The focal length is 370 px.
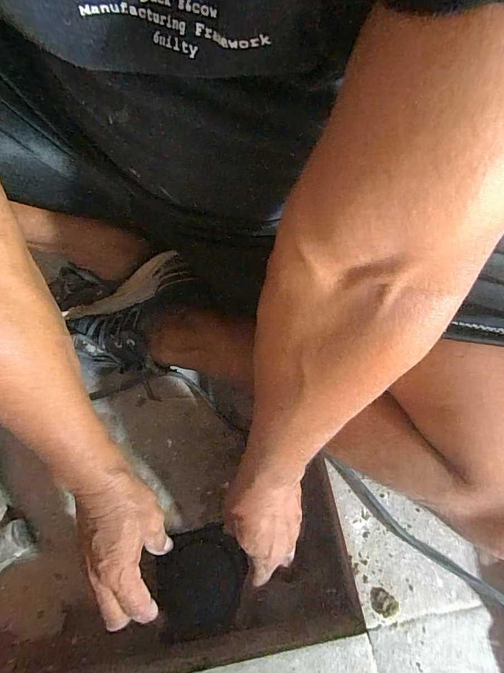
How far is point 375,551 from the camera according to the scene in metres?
0.35

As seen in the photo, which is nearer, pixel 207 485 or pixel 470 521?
pixel 470 521

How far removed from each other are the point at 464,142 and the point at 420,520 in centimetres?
35.7

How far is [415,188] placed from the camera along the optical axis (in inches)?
5.14

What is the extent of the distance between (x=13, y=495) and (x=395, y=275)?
50.8cm

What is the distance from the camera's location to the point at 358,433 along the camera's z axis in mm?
289

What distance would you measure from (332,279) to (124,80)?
17.1 centimetres

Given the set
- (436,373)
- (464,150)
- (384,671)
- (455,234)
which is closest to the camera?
(464,150)

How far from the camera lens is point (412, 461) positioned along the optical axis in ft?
0.88

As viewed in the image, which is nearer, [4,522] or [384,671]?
[384,671]

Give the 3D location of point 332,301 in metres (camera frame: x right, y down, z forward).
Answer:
(0.042, -0.018, 0.194)

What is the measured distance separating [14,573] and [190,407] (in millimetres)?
273

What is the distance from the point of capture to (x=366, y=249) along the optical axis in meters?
0.16

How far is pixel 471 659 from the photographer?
1.032 ft

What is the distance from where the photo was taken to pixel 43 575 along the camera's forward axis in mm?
426

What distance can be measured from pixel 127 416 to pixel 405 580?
14.44 inches

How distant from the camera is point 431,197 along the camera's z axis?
130 millimetres

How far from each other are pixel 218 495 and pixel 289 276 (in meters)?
0.35

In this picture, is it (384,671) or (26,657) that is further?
(26,657)

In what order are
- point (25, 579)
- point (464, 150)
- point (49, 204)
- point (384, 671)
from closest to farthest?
point (464, 150), point (384, 671), point (49, 204), point (25, 579)

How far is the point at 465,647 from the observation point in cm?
31.8

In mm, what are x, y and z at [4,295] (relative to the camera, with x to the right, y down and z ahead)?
(-176, -29, 262)

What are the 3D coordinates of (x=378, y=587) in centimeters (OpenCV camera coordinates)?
(11.6, 22.9, 33.7)
